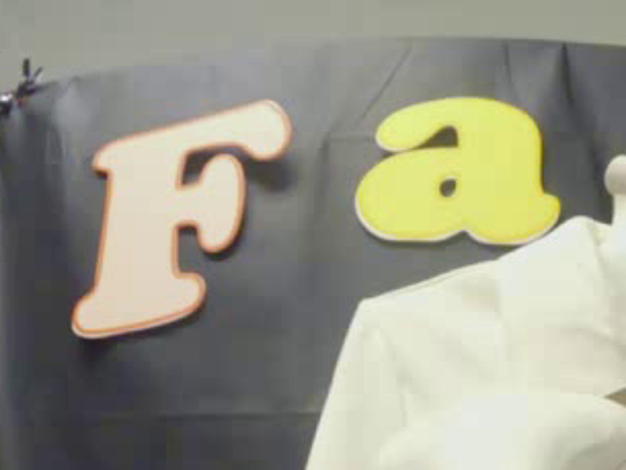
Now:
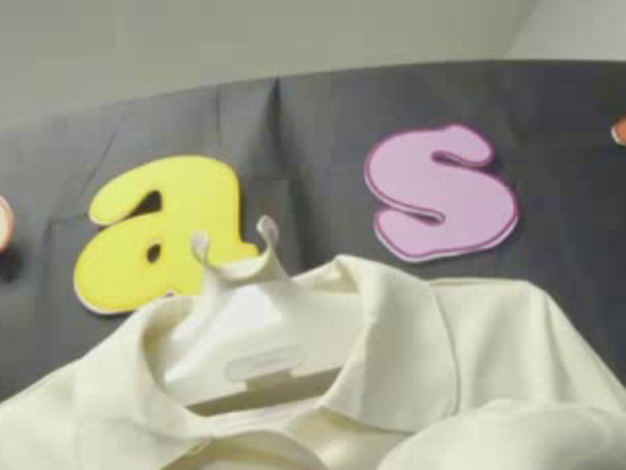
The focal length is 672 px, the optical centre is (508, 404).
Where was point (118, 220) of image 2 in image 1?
[408, 149]
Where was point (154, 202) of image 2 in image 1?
[449, 137]
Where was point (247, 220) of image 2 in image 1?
[546, 172]
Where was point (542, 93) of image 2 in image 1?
out of view
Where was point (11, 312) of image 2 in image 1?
[276, 223]
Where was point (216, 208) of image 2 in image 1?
[516, 154]
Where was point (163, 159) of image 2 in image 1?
[456, 97]
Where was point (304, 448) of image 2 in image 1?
out of view
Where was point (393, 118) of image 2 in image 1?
out of view
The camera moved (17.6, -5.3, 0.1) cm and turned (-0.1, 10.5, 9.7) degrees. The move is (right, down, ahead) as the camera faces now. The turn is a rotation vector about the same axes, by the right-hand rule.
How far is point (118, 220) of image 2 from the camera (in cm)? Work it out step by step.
Same point in image 1: (408, 149)
Lens distortion: too large to triangulate
Depth ≈ 73.4 cm
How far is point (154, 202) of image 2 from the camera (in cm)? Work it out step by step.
Same point in image 1: (449, 137)
Lens distortion: too large to triangulate
Depth ≈ 76.3 cm
